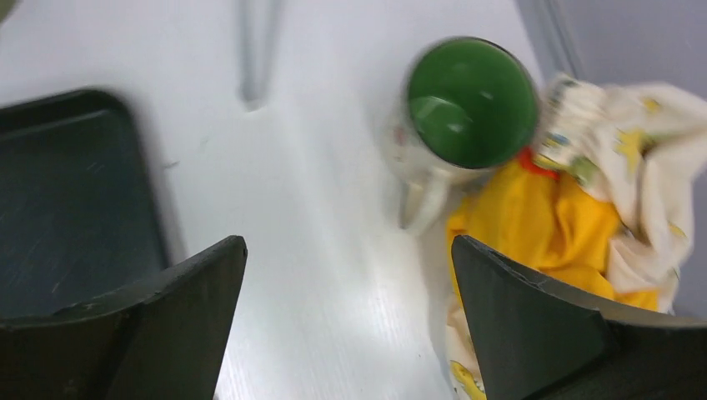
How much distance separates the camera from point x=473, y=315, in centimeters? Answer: It's roughly 12.4 cm from the lens.
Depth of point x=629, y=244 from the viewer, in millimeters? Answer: 268 mm or so.
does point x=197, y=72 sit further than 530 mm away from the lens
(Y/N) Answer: N
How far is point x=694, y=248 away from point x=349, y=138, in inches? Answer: About 14.9 in apart.
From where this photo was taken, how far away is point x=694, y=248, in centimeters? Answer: Roughly 37.5 cm from the viewpoint.
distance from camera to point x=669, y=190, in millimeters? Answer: Its depth is about 260 mm.
